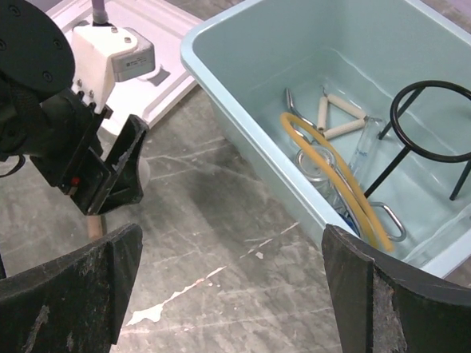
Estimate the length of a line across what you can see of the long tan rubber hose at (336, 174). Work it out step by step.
True size ~ 17.6 cm
Edges: (290, 113), (393, 250)
Size in the image = sqrt((393 - 290)**2 + (250 - 113)**2) = 171 px
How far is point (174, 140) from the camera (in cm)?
44.5
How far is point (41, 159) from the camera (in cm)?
31.5
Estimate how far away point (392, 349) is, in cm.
7.9
